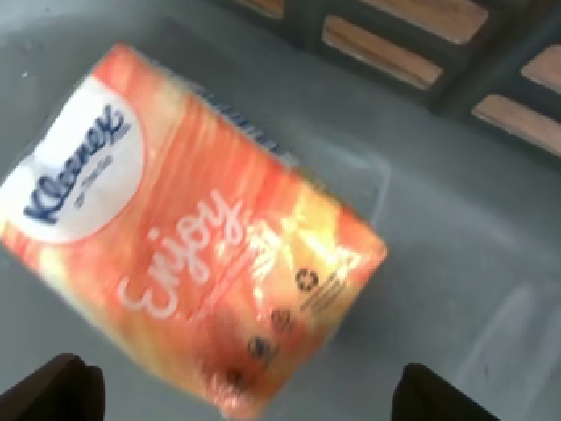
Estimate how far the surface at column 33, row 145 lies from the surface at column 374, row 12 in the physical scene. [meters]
Approximately 0.078 meters.
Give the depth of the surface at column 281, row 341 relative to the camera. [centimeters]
Approximately 10.7 centimeters.
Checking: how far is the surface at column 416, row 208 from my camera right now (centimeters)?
The depth is 12.9 centimeters.
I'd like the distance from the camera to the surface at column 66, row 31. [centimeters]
I'd say 13.6 centimeters.
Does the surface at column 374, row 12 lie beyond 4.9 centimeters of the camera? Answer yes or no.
Yes
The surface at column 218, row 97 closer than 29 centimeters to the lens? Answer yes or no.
Yes
